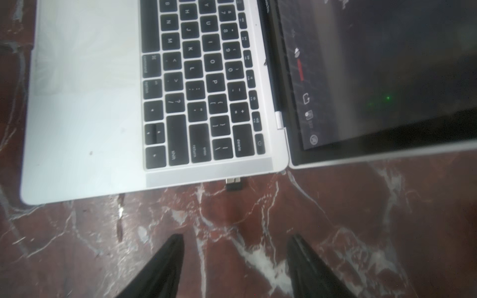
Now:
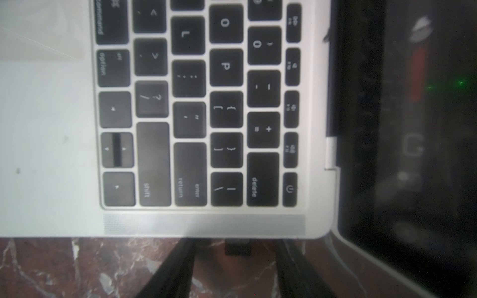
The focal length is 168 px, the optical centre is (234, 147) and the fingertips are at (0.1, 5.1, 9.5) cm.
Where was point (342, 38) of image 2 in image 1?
[273, 61]
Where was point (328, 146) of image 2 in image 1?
[277, 116]
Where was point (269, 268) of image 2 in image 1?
[257, 203]
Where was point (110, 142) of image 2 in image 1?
[150, 129]
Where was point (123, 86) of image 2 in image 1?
[158, 97]
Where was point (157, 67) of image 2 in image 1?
[177, 86]
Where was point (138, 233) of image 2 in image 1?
[169, 183]
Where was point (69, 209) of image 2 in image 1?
[122, 174]
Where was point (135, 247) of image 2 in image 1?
[164, 202]
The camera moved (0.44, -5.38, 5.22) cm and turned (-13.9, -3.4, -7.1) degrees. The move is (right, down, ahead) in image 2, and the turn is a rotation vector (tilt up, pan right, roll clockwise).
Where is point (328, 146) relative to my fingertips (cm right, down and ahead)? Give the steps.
Match in image 1: (277, 116)
Lens distortion: small
Corrected for the turn = (277, 116) rotated by (13.9, 3.4, 7.1) degrees = (298, 77)
Parallax in y = 77 − 146 = -69 px
Pixels from centre = 77 − 147 = -70 px
Depth = (focal length × move down − pixels from centre × move ahead) / parallax = (168 × (-5.38) − (-70) × 5.22) / (-69) = (-903.84 − (-365.4)) / (-69) = -538.44 / (-69) = 7.8 cm
Right of the camera = (x − centre x) × depth / focal length = (328 − 234) × 7.8 / 168 = 4.4 cm
Down from the camera = (y − centre y) × depth / focal length = (146 − 147) × 7.8 / 168 = 0.0 cm
From the fingertips = (right, down, depth) − fingertips = (4.4, 0.0, 7.8) − (0.1, 5.1, 9.5) = (4.3, -5.1, -1.7) cm
Between the fingers? no
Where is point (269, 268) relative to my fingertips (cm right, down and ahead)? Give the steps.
Match in image 1: (257, 203)
Lens distortion: small
Corrected for the turn = (257, 203) rotated by (13.9, 3.4, 7.1) degrees = (261, 164)
Parallax in y = 164 − 268 = -104 px
Pixels from centre = 164 − 147 = 17 px
Depth = (focal length × move down − pixels from centre × move ahead) / parallax = (168 × (-5.38) − 17 × 5.22) / (-104) = (-903.84 − 88.74) / (-104) = -992.58 / (-104) = 9.5 cm
Right of the camera ≈ 2.0 cm
Down from the camera ≈ 6.4 cm
From the fingertips = (right, down, depth) − fingertips = (2.0, 6.4, 9.5) − (0.1, 5.1, 9.5) = (1.9, 1.3, 0.0) cm
Between the fingers? maybe
